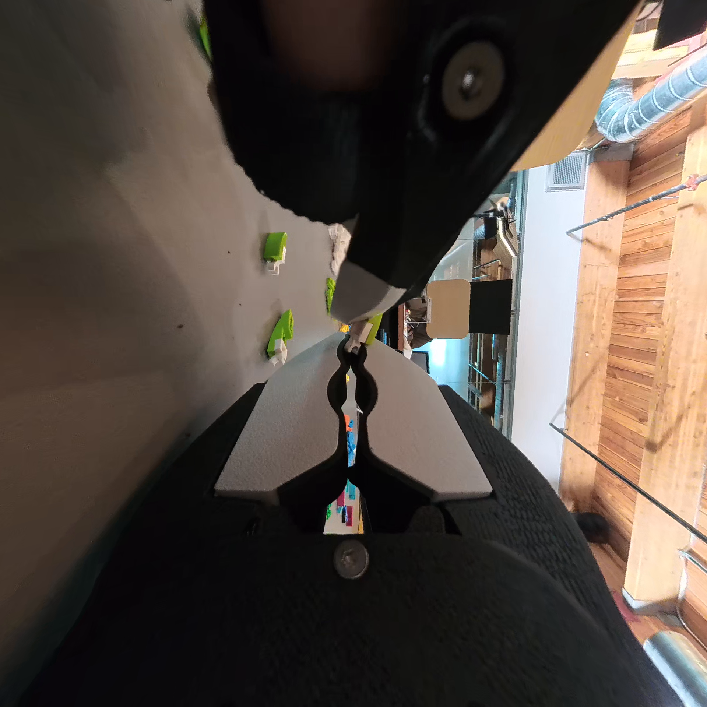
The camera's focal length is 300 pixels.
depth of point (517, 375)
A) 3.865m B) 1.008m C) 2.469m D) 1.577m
A)
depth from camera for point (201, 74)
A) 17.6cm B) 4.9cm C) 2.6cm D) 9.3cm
D)
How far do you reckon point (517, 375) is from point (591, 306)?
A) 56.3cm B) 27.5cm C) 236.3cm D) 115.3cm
D)
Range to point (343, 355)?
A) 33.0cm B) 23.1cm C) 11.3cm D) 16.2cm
C)
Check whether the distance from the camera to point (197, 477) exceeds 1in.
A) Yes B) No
A)
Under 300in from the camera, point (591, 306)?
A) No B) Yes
B)
